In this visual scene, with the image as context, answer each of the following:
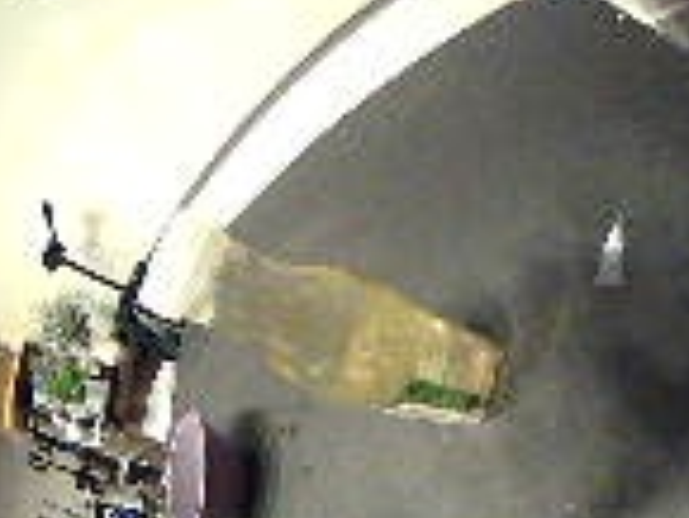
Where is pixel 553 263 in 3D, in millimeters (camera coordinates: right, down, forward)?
(156, 4, 244)

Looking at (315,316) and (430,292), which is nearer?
(315,316)

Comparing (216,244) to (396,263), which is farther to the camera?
(396,263)

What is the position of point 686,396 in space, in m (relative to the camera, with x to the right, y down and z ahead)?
(0.179, 0.083, 0.131)

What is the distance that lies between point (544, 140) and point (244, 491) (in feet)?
1.84

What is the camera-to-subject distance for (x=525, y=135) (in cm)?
33.7

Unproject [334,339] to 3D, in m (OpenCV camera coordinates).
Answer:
(-0.005, 0.035, 0.163)

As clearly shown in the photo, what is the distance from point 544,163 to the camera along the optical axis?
298 mm

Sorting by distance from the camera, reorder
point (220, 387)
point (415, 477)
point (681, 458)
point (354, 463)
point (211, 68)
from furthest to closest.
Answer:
point (211, 68), point (220, 387), point (354, 463), point (415, 477), point (681, 458)

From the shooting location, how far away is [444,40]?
65.4 centimetres

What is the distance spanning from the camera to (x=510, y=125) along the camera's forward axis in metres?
0.36

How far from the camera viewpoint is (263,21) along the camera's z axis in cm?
69.4

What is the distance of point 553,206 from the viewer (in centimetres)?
26.7

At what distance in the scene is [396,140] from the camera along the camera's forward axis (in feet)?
1.83

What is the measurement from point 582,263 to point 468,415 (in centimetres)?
13.9

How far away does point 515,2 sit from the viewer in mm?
535

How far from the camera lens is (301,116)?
856 mm

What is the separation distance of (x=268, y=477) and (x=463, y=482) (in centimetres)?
28.9

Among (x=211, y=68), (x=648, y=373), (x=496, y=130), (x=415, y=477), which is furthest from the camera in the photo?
(x=211, y=68)

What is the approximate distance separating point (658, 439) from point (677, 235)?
139mm

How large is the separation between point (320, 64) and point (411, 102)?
0.901 feet

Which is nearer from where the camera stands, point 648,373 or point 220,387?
point 648,373

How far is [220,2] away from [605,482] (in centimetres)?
92.4
